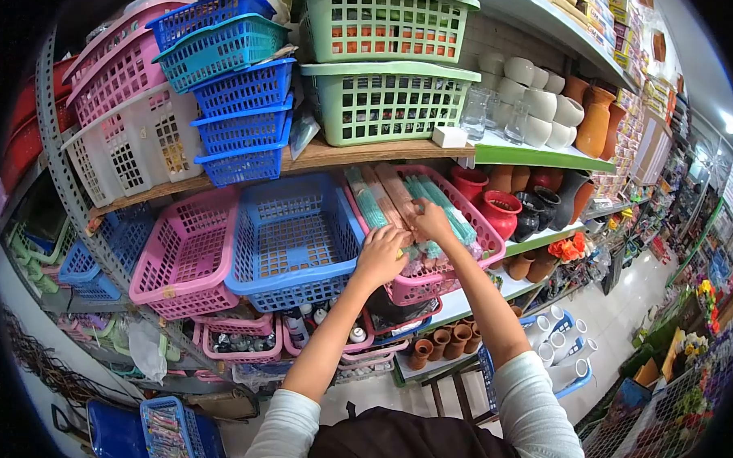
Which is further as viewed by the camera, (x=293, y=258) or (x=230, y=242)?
(x=293, y=258)

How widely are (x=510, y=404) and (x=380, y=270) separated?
1.035 ft

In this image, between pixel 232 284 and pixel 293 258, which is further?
pixel 293 258

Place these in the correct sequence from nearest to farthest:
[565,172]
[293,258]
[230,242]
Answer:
[230,242], [293,258], [565,172]

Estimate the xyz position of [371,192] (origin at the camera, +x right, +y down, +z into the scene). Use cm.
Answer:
(1.3, -9.4, 63.6)

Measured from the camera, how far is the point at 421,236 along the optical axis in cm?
51.4

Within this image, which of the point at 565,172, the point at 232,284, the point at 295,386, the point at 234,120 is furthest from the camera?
the point at 565,172

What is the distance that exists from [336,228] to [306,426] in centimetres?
55.3

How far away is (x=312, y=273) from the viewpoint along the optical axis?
17.98 inches

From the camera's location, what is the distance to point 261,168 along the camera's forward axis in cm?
30.4

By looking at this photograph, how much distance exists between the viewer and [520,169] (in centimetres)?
75.6

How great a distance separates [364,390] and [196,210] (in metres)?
1.233

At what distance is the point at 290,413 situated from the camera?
0.895 ft

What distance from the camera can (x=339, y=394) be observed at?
121.0 cm

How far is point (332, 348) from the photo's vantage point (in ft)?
1.218

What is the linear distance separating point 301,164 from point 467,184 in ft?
1.807

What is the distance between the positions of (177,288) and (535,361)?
0.657 metres

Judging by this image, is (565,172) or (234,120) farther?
(565,172)

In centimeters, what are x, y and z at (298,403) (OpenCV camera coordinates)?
(-10.6, 26.3, 30.1)

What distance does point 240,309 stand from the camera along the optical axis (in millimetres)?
674

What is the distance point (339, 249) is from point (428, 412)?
3.792 feet

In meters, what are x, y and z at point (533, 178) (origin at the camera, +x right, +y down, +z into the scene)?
(0.633, -0.198, 0.784)

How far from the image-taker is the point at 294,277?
0.444 meters
